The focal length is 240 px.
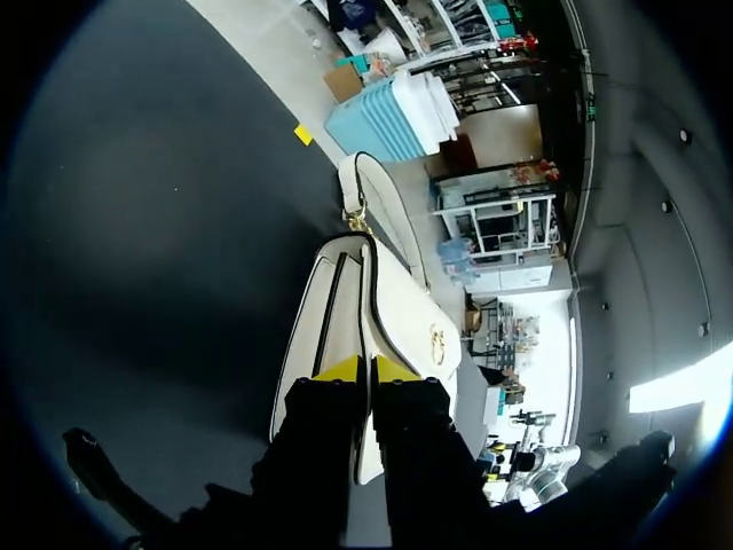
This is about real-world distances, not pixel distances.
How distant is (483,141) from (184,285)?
6011 millimetres

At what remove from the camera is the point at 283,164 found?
5.72 inches

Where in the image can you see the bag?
(395,308)

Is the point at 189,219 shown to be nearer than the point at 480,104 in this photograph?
Yes

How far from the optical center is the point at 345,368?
101 millimetres

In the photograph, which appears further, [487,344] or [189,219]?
[487,344]

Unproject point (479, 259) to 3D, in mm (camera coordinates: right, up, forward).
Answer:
(2281, 264, 4528)

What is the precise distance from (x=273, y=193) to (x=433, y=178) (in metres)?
4.028

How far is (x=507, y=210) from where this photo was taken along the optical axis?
313.4 centimetres

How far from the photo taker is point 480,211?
334.7 cm

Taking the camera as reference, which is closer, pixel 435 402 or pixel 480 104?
pixel 435 402

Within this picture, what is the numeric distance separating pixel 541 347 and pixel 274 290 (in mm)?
6710

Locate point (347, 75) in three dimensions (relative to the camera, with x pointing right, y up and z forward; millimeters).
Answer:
(-139, 1469, 1359)

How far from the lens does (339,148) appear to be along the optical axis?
1569 mm

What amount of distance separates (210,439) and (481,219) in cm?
404.3

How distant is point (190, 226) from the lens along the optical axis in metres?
0.092

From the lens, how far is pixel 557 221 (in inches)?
125.77

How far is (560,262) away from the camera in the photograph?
4.764m
